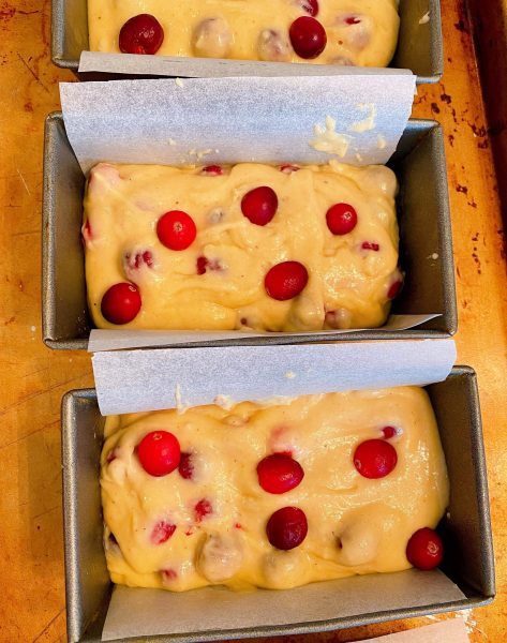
(1) The mini loaf pan at column 412, row 222 — how wide is it in reality?
Solution: 9.5cm
(2) The red cranberry at column 279, row 473 — how wide is it in reality?
Solution: 1.6cm
(3) Can u tell how long the yellow batter at column 245, row 509 is
Solution: 12.4cm
(4) The parchment paper strip at column 259, row 372 is how far from the camera?
Solution: 38.3cm
